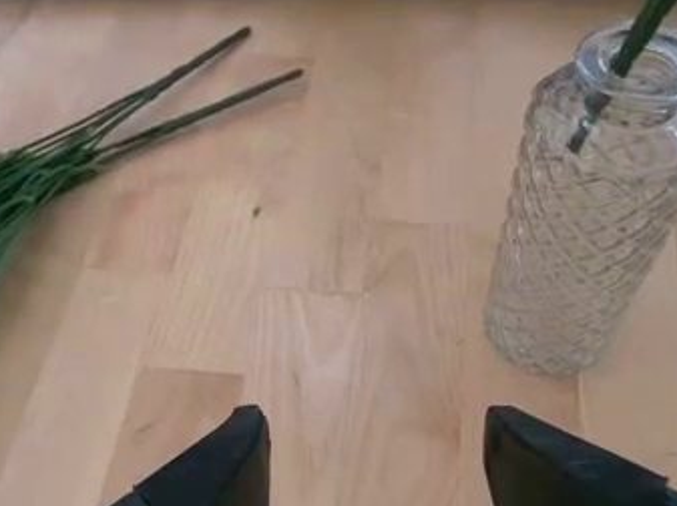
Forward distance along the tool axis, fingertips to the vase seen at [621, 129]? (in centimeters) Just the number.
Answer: 8.6
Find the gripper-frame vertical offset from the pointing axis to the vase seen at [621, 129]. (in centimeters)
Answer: up by 4.7
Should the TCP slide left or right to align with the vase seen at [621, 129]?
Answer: right
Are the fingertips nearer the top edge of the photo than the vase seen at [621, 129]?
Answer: no
